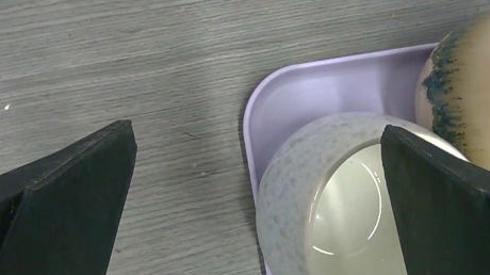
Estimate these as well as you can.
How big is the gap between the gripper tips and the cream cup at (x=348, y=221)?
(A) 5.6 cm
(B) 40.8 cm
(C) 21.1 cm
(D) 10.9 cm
(D) 10.9 cm
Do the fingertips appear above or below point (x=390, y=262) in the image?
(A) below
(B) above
(B) above
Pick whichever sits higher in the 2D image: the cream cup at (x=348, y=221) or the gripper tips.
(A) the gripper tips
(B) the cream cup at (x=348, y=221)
(A) the gripper tips
